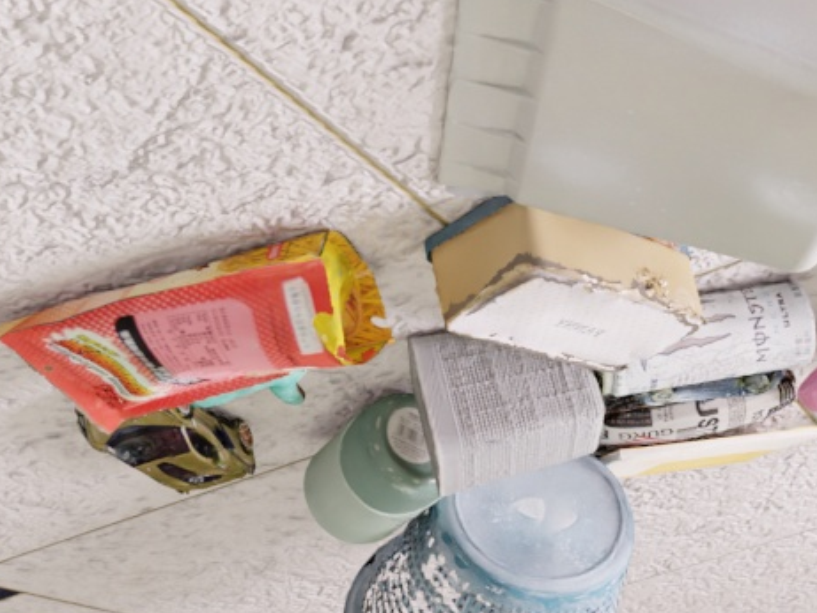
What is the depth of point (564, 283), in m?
0.929
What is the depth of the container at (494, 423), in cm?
107.8
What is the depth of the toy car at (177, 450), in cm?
108.4
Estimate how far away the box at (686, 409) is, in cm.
123.3
